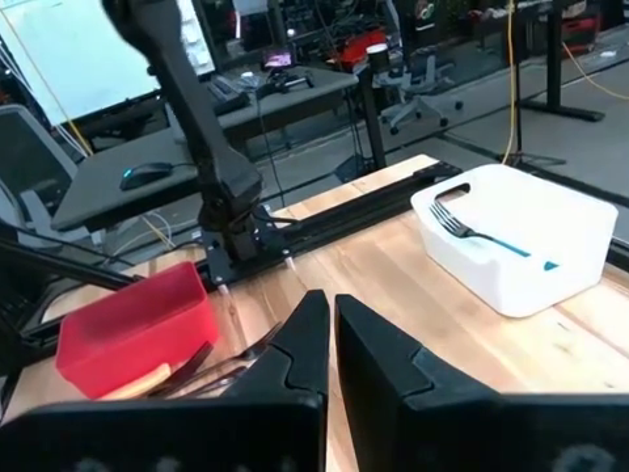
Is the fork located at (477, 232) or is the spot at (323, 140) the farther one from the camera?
spot at (323, 140)
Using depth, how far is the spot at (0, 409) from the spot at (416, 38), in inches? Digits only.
88.9
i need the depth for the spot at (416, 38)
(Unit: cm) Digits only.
217.9
